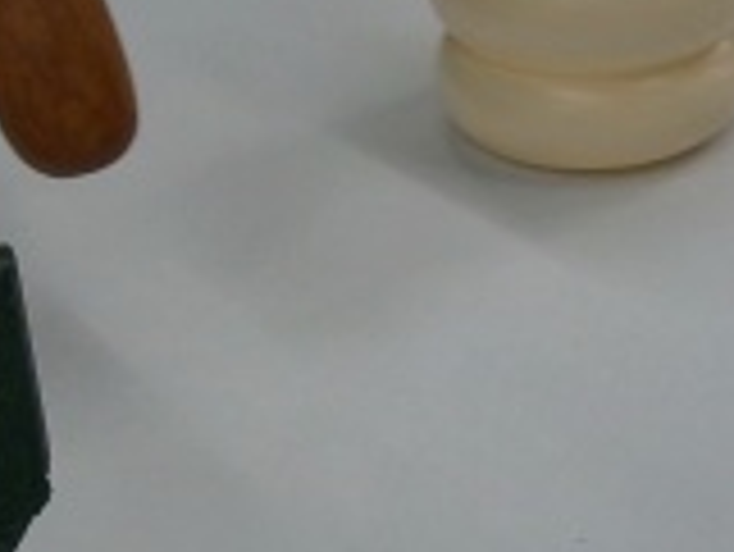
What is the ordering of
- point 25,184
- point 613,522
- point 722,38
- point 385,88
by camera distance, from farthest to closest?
1. point 385,88
2. point 25,184
3. point 722,38
4. point 613,522

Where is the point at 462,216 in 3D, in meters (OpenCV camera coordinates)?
(0.029, -0.017, 0.294)

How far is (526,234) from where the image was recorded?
28.2 centimetres

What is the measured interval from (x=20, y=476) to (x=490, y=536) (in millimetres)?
128

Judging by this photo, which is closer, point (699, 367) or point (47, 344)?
point (699, 367)

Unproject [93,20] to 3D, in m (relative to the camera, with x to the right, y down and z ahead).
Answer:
(-0.056, -0.053, 0.212)

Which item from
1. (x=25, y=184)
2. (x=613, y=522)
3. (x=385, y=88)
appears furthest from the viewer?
(x=385, y=88)

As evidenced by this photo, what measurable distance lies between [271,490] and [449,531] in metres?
0.04

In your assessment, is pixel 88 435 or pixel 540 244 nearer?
pixel 88 435

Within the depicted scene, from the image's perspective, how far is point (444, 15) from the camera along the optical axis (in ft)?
0.99

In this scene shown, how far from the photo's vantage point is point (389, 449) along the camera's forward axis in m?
0.22

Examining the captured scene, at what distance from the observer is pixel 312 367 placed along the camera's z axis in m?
0.25

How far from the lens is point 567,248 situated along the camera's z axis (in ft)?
0.90

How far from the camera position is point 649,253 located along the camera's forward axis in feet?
0.88

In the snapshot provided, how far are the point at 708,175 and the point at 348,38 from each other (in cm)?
17.2

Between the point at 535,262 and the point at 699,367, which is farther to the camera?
the point at 535,262

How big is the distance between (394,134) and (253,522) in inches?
6.57

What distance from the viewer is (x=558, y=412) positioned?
224 millimetres

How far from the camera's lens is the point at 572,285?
10.25 inches

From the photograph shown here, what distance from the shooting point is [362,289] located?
0.890ft

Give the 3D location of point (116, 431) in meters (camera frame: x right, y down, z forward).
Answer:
(-0.058, 0.037, 0.239)

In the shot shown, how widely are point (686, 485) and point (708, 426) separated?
19 mm

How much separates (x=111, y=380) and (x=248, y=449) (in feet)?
0.15
